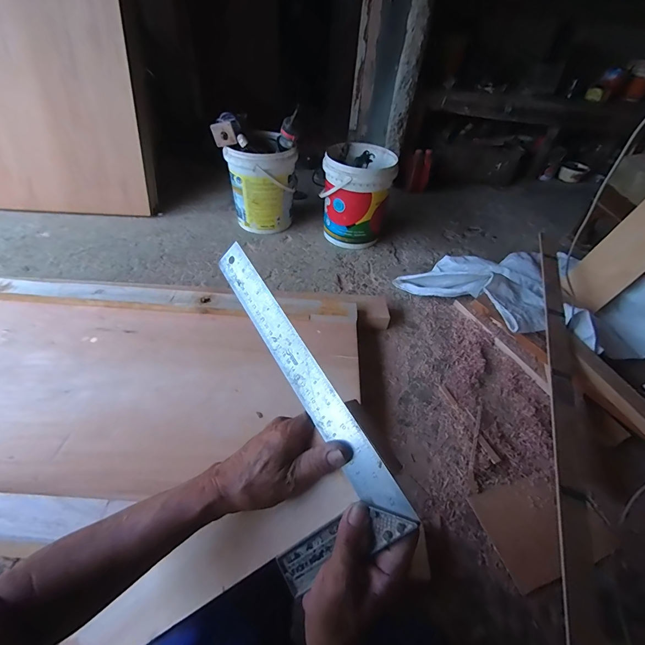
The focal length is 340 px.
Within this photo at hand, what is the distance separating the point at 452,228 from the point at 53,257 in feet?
6.00

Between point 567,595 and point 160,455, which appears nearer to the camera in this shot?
point 567,595

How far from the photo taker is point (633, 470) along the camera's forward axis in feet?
2.94

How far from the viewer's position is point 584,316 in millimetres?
1045

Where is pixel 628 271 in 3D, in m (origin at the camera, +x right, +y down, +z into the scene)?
(1.080, -0.180, 1.204)

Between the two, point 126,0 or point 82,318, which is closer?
point 82,318

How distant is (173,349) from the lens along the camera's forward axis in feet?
3.27

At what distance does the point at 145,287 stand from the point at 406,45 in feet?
5.17

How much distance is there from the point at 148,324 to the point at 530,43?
2.52 metres

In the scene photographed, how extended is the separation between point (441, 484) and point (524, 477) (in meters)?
0.21

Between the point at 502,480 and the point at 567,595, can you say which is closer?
the point at 567,595

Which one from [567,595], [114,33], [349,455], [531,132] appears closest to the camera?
[349,455]

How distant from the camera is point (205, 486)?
1.068ft

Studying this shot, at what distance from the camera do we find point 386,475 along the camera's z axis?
304 millimetres

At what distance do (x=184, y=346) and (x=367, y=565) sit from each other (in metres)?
0.86

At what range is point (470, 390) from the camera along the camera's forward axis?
3.425 ft

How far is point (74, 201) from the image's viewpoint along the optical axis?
5.333ft

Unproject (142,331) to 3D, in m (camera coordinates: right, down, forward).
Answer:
(-0.553, 0.026, 1.045)

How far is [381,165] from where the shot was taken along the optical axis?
4.787ft

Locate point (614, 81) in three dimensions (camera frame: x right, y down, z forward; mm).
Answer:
(1681, -1387, 1963)

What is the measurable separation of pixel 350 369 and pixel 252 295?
0.66 meters

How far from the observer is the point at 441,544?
753mm

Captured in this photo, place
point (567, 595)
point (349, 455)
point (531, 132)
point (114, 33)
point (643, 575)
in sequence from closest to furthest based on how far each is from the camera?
point (349, 455) < point (567, 595) < point (643, 575) < point (114, 33) < point (531, 132)
